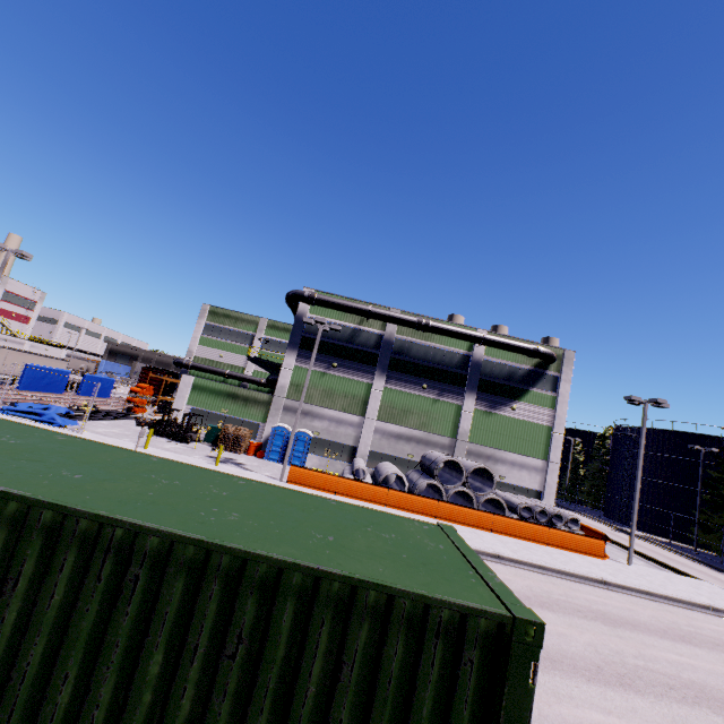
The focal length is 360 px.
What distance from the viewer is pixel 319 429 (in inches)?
1211

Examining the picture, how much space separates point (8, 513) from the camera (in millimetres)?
2426

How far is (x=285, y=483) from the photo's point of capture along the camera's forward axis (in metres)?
21.0

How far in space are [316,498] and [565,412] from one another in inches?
1288

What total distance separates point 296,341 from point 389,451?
12455 mm

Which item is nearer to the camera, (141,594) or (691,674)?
(141,594)

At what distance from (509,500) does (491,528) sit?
19.7ft

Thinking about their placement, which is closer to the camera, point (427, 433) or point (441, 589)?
point (441, 589)

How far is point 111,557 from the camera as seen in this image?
94.5 inches

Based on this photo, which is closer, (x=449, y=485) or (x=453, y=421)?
(x=449, y=485)

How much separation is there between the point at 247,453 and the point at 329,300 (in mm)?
14183

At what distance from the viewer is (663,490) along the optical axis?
4184cm

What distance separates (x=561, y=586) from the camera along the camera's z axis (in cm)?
1515

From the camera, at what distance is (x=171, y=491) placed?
10.8 ft

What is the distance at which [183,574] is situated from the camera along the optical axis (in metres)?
2.39

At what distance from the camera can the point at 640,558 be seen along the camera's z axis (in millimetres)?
26938

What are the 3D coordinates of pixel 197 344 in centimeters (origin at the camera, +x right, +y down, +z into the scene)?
(-2164, -231, 4759)

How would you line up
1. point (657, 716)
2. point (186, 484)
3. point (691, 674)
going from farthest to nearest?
point (691, 674) → point (657, 716) → point (186, 484)

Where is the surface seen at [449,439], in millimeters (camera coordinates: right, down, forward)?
(7496, 6626, 30953)

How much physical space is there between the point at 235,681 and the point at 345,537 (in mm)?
1190

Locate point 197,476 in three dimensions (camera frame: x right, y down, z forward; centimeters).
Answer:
(-183, 128, 403)

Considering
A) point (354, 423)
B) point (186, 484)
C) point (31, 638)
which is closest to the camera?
point (31, 638)

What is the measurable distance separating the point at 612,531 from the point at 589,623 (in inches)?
1265
